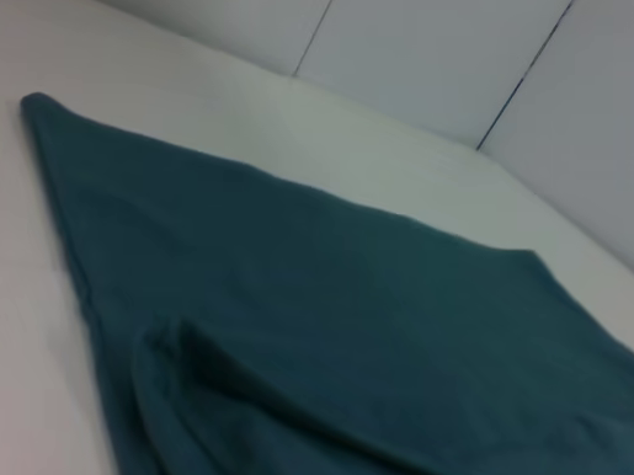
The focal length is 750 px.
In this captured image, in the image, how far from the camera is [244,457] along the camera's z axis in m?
0.308

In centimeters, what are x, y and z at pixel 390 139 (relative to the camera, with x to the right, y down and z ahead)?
(9.8, -13.0, 100.6)

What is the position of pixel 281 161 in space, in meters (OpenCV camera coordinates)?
(-0.033, -0.069, 0.687)

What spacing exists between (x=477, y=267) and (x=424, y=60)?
20.40 inches

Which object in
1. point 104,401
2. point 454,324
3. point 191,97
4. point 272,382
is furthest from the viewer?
point 191,97

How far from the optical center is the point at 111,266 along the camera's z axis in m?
0.387

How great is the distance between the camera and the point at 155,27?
89.7 centimetres

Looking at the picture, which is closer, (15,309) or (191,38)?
(15,309)

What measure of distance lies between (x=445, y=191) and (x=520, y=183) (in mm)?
316

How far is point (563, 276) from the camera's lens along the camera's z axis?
830 mm

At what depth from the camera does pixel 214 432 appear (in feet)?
1.019

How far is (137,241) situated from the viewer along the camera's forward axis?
424 millimetres

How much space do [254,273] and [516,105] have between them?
87.7 centimetres

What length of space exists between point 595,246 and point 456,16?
38.1 centimetres

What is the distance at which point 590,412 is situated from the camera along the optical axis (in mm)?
530

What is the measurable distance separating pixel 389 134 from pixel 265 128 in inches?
12.12

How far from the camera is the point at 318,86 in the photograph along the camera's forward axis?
106.2 cm

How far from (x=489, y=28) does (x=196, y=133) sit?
653 mm

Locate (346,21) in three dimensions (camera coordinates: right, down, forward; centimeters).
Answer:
(3.9, -29.2, 102.9)

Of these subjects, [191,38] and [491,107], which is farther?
[491,107]

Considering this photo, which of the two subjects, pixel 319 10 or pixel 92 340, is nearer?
pixel 92 340

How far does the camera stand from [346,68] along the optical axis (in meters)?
1.067

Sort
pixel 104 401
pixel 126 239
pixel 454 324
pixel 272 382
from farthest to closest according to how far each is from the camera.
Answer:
pixel 454 324 > pixel 126 239 > pixel 272 382 > pixel 104 401
